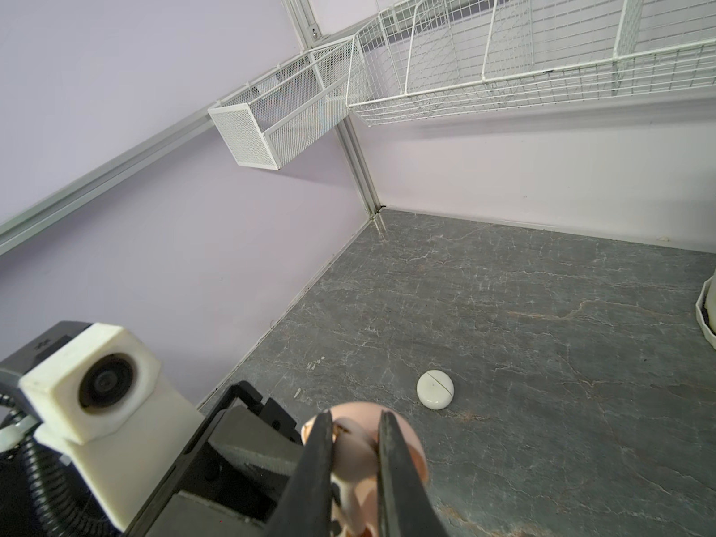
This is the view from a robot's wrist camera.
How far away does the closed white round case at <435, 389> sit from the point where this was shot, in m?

0.416 meters

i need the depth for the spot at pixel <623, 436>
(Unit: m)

0.331 meters

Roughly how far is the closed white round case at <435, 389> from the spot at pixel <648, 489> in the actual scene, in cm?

21.2 centimeters

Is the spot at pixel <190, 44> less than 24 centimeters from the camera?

nope

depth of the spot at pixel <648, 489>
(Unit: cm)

29.9 centimeters

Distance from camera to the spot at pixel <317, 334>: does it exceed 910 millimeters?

nope

